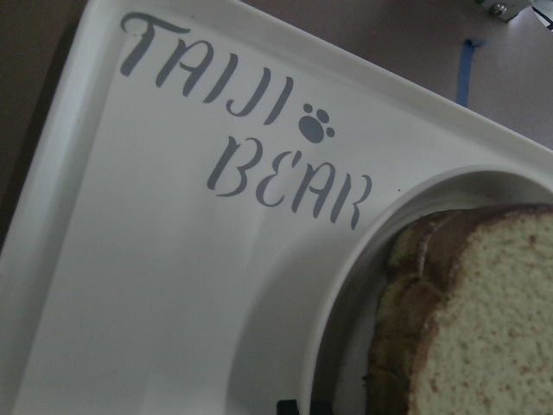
> Say the depth of point <390, 287>.
a. 1.0 in
b. 1.9 in
c. 6.4 in
d. 3.5 in
c
> Estimate the true distance between point <390, 287> and point <251, 230>.
a. 1.4 in
b. 2.5 in
b
> What depth does the camera see point <234, 218> at?
a. 6.9 in
b. 14.4 in
a
> Can you tell how far point <104, 281> is from the camera?
a. 5.8 in
b. 2.6 in
c. 3.9 in
a
> What's the distance from my viewpoint to point <132, 349>?
a. 1.6 in
b. 3.1 in
c. 5.8 in
d. 11.1 in
c
> Can you tell me which is farther away, point <251, 230> or point <86, 359>?
a. point <86, 359>
b. point <251, 230>
b
